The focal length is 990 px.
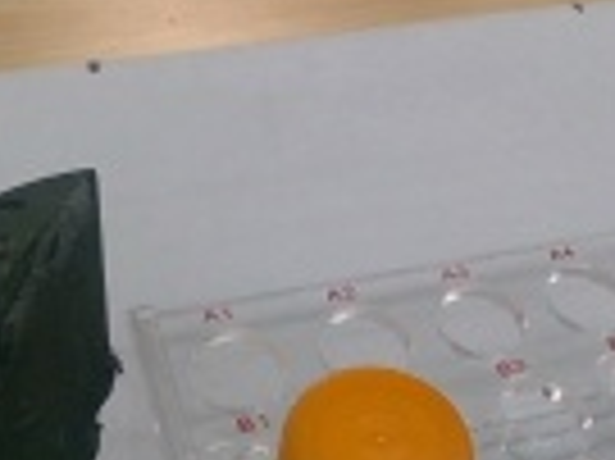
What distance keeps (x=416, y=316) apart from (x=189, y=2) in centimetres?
26.7

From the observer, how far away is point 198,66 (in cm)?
35.3

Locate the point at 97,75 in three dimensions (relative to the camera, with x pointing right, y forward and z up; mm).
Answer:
(-72, 342, 54)

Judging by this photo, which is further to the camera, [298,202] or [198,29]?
[198,29]

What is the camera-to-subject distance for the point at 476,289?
19.4 cm

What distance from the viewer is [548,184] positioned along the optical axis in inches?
12.85

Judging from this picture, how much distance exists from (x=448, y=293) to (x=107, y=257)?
12.5 centimetres

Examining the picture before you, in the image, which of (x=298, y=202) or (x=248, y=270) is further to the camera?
(x=298, y=202)

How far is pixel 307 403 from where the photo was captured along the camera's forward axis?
0.11 metres

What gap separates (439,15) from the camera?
43.1cm

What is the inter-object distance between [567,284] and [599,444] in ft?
0.12

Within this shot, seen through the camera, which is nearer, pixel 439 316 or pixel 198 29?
pixel 439 316

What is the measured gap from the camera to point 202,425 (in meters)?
0.16

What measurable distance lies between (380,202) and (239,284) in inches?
2.27

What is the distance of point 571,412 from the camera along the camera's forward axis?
175 mm

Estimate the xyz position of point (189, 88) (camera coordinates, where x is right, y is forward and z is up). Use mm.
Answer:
(-41, 342, 49)

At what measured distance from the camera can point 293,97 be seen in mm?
345
